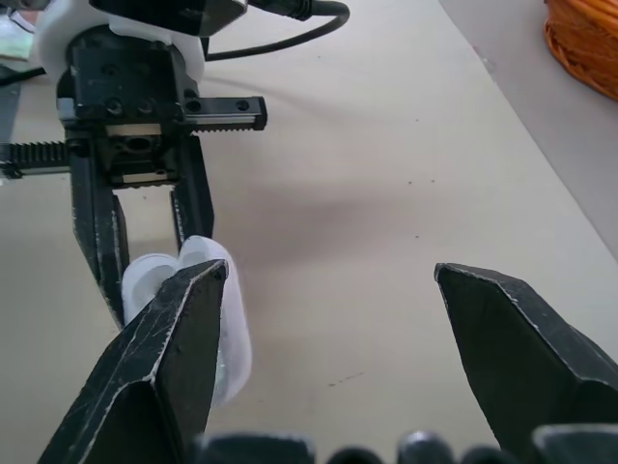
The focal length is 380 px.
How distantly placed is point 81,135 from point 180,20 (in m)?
0.05

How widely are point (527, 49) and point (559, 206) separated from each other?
195 mm

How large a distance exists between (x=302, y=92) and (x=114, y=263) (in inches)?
8.23

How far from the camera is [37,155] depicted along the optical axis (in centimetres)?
14.7

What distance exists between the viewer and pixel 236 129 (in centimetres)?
15.6

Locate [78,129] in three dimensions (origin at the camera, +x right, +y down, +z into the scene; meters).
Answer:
(-0.081, -0.037, 0.131)

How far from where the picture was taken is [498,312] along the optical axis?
0.245 ft

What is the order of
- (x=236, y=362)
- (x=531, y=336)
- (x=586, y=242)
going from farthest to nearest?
(x=586, y=242)
(x=236, y=362)
(x=531, y=336)

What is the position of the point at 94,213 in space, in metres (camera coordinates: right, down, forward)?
(-0.076, -0.007, 0.132)

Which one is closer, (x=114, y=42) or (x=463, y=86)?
(x=114, y=42)

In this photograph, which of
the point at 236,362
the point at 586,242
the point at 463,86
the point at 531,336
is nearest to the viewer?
the point at 531,336

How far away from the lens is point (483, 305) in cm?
8.0

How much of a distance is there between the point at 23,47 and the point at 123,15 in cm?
21.7

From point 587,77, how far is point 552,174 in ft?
0.44

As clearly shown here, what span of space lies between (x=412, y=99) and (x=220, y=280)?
0.27 meters

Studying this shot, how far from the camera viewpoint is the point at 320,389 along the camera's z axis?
0.18 m

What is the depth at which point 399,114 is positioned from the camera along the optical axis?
295 millimetres

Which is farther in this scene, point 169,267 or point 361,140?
point 361,140

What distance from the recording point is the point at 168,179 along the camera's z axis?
0.17 meters

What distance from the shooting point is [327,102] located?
0.946ft

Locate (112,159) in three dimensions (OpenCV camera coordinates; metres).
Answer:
(-0.077, -0.029, 0.146)

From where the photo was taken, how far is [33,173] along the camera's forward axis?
5.91 inches

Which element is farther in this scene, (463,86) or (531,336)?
(463,86)
